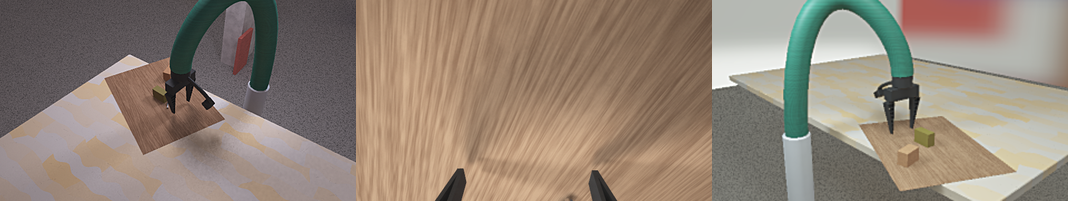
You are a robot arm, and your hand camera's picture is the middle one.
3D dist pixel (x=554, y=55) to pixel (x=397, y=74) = 3 inches
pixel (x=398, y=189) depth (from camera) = 7 inches
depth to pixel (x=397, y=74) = 5 inches
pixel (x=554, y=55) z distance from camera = 4 inches
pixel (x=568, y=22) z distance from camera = 4 inches
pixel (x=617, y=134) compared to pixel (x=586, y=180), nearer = pixel (x=617, y=134)
